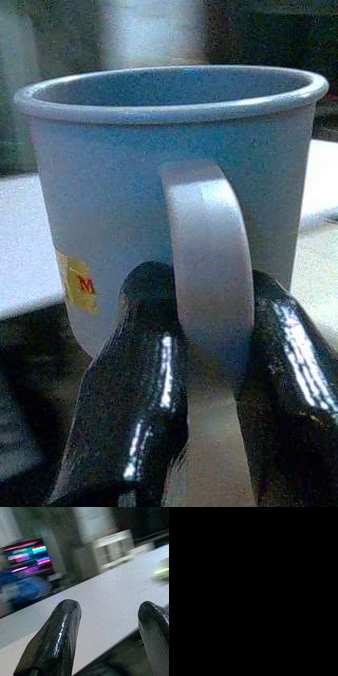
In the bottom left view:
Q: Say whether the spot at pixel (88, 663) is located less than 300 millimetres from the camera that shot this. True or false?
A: false
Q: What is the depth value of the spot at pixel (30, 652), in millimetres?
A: 63 millimetres
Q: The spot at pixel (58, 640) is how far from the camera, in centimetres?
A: 6.5 centimetres
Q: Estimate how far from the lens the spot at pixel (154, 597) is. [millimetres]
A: 533 millimetres
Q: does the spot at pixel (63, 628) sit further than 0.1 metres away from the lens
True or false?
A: false
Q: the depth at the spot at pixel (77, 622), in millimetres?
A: 96 millimetres
